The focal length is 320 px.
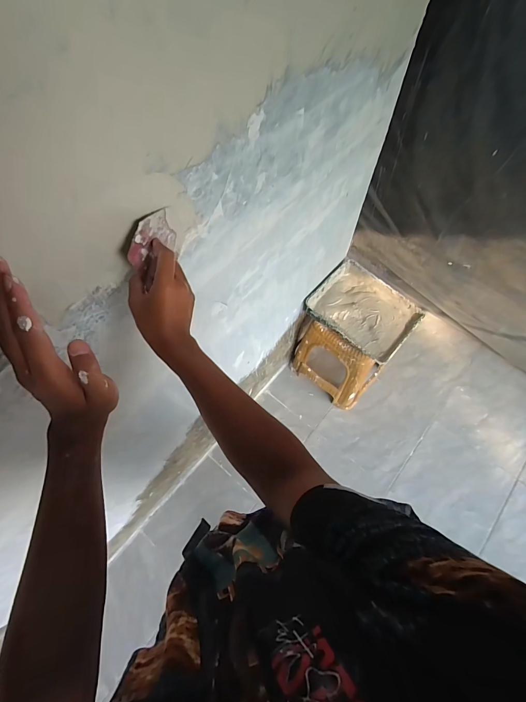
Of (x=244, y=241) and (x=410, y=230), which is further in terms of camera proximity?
(x=410, y=230)

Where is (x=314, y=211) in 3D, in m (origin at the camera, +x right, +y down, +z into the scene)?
(0.124, -0.335, 0.767)

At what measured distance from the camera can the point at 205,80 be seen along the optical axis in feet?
1.180

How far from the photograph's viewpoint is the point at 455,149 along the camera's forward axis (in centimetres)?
87.6

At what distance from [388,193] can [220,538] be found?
3.951 ft

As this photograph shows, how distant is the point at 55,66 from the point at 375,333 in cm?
107.4

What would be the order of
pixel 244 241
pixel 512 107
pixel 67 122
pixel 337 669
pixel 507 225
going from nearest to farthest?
pixel 337 669, pixel 67 122, pixel 244 241, pixel 512 107, pixel 507 225

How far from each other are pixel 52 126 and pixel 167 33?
14.5 cm

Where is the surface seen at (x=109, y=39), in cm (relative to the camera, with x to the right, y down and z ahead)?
(-12.9, -26.2, 27.0)

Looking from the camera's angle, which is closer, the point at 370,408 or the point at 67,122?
the point at 67,122

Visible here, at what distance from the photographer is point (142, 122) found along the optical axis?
0.334m

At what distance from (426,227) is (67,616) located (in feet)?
4.438

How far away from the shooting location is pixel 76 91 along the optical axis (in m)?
0.272

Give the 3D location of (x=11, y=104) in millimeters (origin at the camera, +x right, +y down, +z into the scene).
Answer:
(-192, -188, 244)

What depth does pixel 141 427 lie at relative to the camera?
2.530 ft

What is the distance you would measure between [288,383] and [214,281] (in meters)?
1.002

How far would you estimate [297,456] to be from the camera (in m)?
0.376

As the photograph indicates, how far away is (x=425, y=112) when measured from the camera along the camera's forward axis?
85.0cm

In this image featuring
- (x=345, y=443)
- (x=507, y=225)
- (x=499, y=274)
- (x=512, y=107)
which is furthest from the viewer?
(x=345, y=443)

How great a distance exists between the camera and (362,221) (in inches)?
56.69

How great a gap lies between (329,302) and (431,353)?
29.17 inches

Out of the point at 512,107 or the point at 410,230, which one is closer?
the point at 512,107

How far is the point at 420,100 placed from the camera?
0.832 meters
